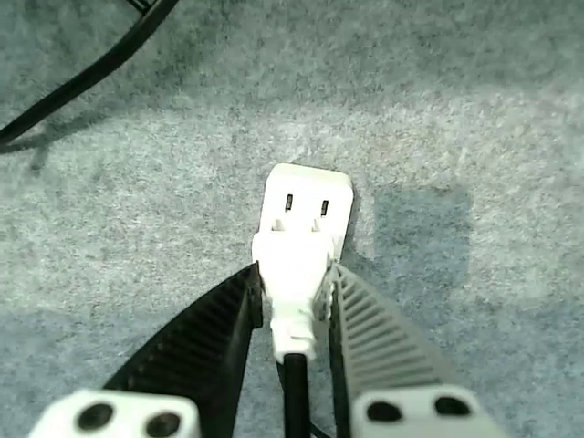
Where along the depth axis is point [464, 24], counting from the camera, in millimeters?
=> 135
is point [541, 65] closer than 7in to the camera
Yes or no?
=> Yes.
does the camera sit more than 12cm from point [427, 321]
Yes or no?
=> Yes.
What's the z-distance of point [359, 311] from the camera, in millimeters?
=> 107
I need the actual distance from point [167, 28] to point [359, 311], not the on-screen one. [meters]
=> 0.109
